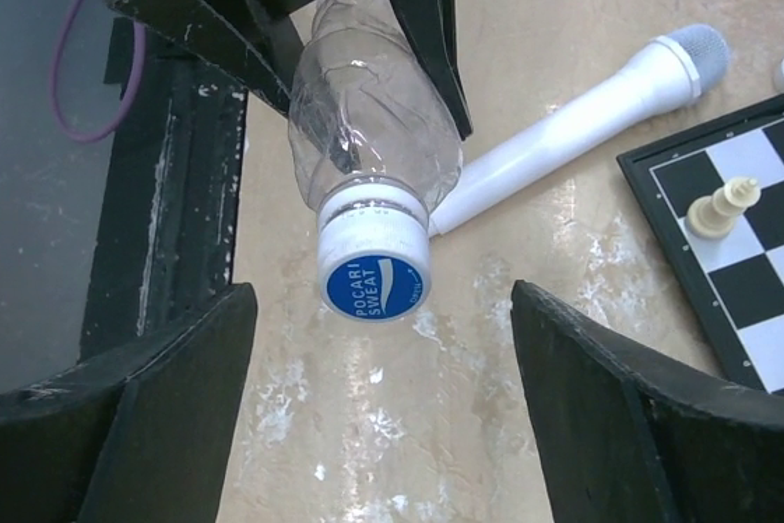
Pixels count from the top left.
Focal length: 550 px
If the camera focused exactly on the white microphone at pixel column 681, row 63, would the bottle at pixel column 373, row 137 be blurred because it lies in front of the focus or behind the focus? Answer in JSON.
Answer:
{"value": "in front of the focus"}
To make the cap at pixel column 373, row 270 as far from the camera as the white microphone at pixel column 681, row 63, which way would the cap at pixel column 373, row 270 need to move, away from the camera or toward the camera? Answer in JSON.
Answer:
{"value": "away from the camera"}
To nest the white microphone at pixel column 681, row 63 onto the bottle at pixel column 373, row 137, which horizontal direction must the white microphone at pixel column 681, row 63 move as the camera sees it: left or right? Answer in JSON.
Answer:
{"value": "left"}
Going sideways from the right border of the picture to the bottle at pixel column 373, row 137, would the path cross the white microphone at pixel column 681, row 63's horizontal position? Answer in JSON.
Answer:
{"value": "yes"}
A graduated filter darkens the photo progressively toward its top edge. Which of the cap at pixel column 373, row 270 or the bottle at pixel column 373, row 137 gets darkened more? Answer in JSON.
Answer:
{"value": "the bottle"}
